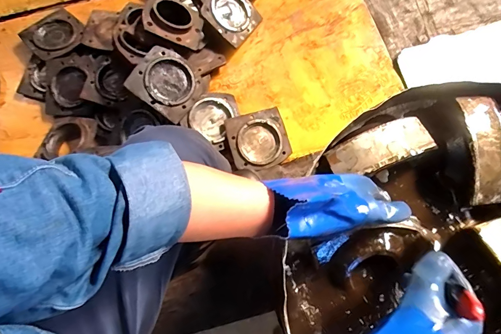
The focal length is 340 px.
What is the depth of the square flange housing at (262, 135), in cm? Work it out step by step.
Opposite edges: (230, 149), (286, 132)
True size: about 15.7 cm
Size in pixels = sqrt((286 - 230)^2 + (149 - 132)^2) = 59 px
Distance from the camera = focal length * true size / size in pixels = 340 * 15.7 / 59 = 90.5 cm
